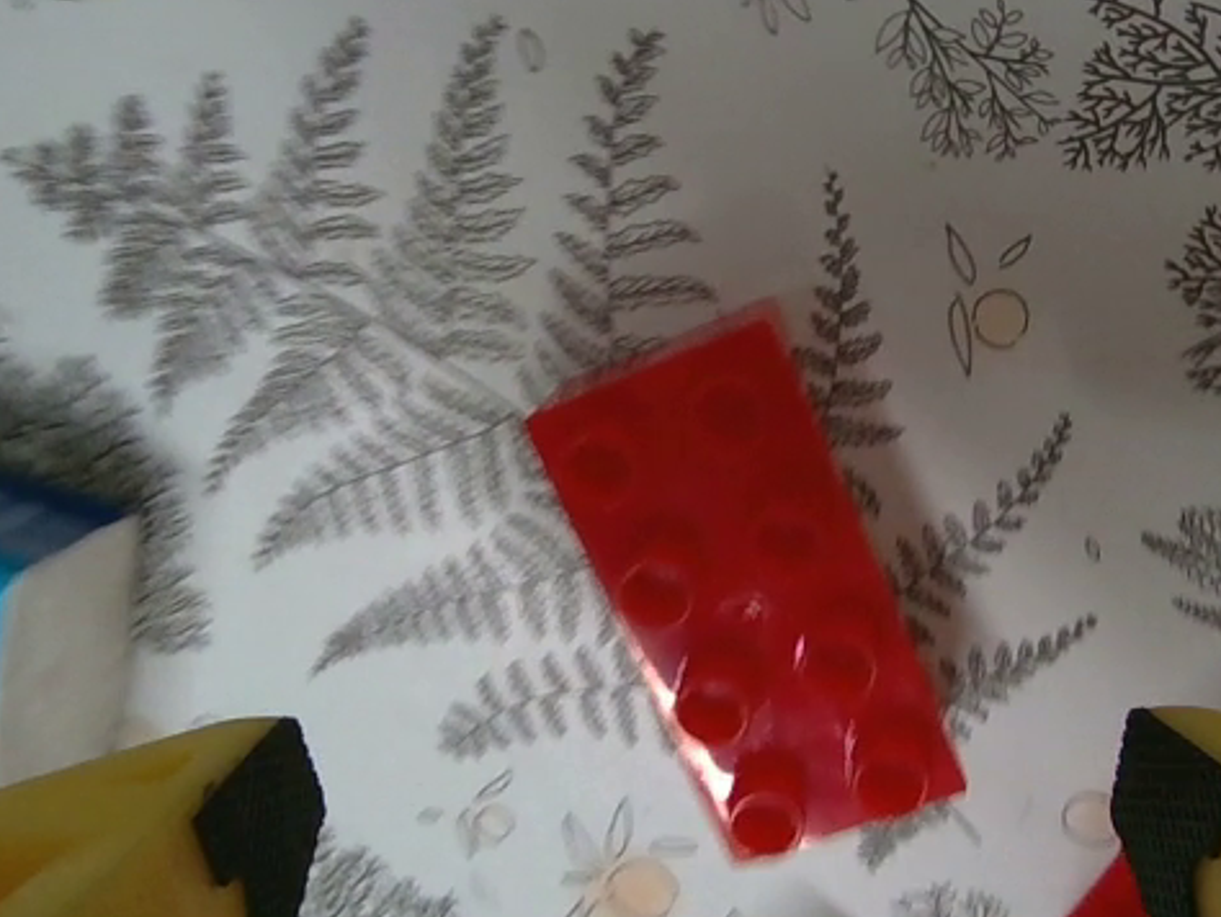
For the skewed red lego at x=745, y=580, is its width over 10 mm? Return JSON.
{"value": true}

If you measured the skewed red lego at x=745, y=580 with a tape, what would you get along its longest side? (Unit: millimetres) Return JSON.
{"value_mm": 63}

